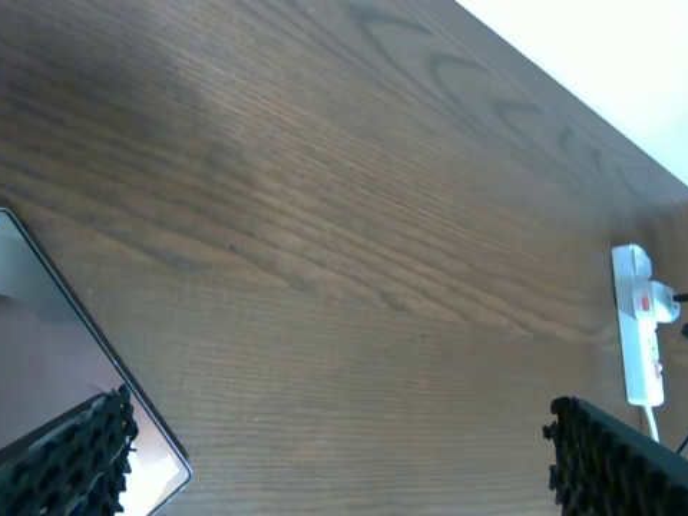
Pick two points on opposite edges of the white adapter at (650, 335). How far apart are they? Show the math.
True span ≈ 19.9 cm
Edges: (641, 249), (658, 404)
Span in the image = sqrt((658 - 641)^2 + (404 - 249)^2) = 156 px
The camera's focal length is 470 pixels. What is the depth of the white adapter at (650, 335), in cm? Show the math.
Distance from the camera = focal length * true span / span in the image = 470 * 19.9 / 156 = 60.0 cm
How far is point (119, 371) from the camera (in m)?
0.227
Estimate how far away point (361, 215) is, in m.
0.360
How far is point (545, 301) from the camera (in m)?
0.503
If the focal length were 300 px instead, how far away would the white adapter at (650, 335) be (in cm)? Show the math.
Distance from the camera = focal length * true span / span in the image = 300 * 19.9 / 156 = 38.3 cm
